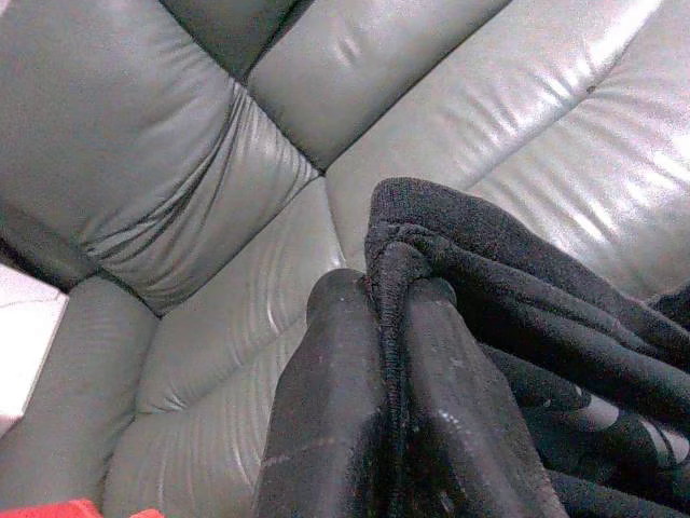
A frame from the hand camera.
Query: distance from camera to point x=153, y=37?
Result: roughly 74.6 centimetres
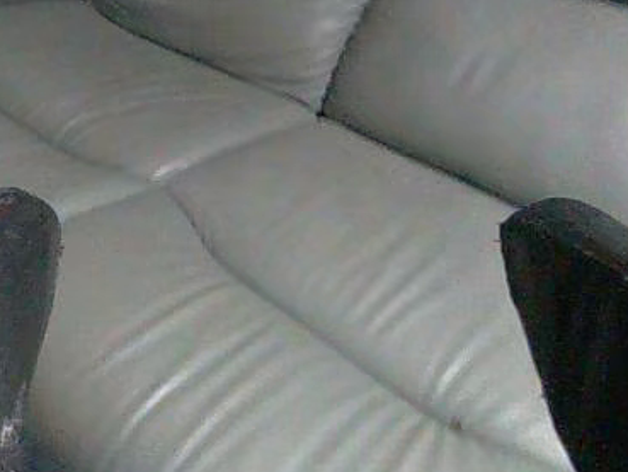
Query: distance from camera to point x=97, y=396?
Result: roughly 51.7 centimetres
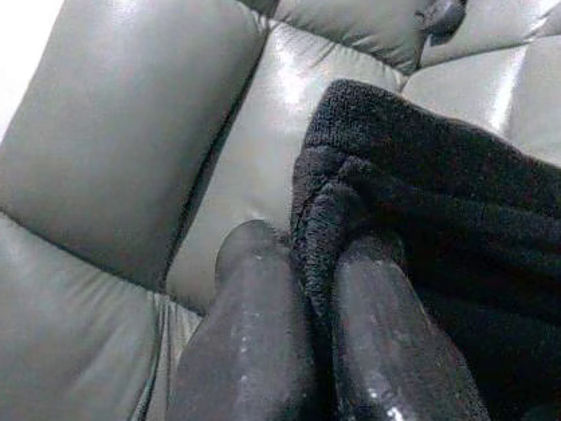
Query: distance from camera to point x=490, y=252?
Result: roughly 9.8 centimetres
